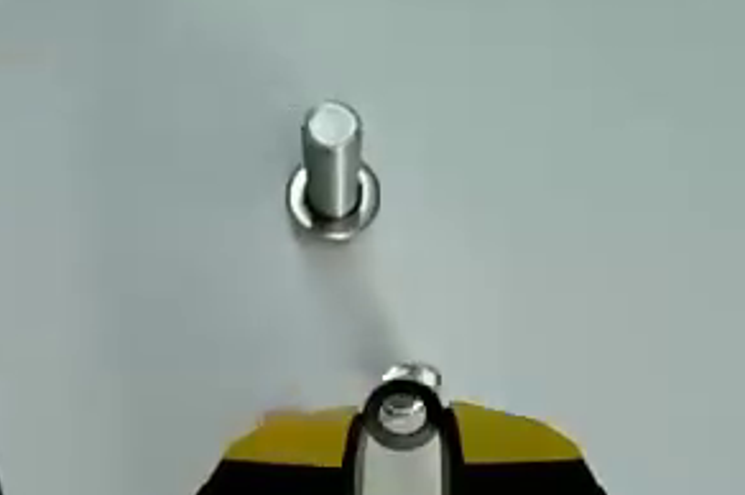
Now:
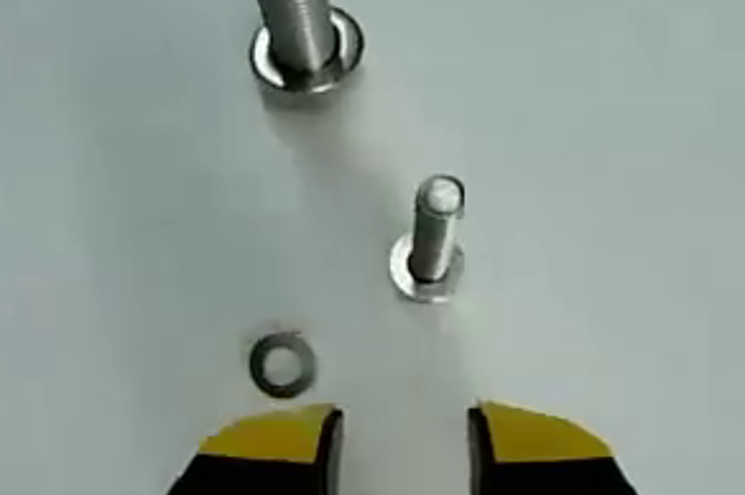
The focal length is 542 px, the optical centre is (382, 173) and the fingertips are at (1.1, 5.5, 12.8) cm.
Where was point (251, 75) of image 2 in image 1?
[284, 208]
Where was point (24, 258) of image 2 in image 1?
[71, 320]
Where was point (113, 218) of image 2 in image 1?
[155, 306]
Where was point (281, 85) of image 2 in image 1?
[309, 226]
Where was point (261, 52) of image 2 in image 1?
[296, 194]
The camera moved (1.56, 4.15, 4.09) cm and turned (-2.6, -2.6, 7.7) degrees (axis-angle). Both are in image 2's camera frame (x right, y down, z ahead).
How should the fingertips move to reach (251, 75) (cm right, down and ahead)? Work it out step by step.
In image 1: (284, 208)
Lens distortion: small
With the camera's turn undone = (284, 208) rotated by (2.6, 2.6, -7.7) degrees = (313, 194)
Disparity in y = 194 − 75 = 119 px
Pixels from centre = 194 − 173 = 21 px
Depth = (focal length × move down − pixels from centre × move ahead) / disparity = (542 × 4.15 − 21 × 4.09) / 119 = (2249.3 − 85.89) / 119 = 2163.41 / 119 = 18.2 cm
Right of the camera ≈ -4.6 cm
Down from the camera ≈ -3.4 cm
Offset = (right, down, depth) − fingertips = (-4.6, -3.4, 18.2) − (1.1, 5.5, 12.8) = (-5.7, -8.9, 5.4) cm
Between the fingers? no
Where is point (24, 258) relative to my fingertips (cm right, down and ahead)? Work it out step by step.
In image 1: (71, 320)
Lens distortion: too large to triangulate
Depth ≈ 16.0 cm
Right of the camera ≈ -12.7 cm
Down from the camera ≈ 3.1 cm
Offset = (right, down, depth) − fingertips = (-12.7, 3.1, 16.0) − (1.1, 5.5, 12.8) = (-13.8, -2.4, 3.2) cm
Between the fingers? no
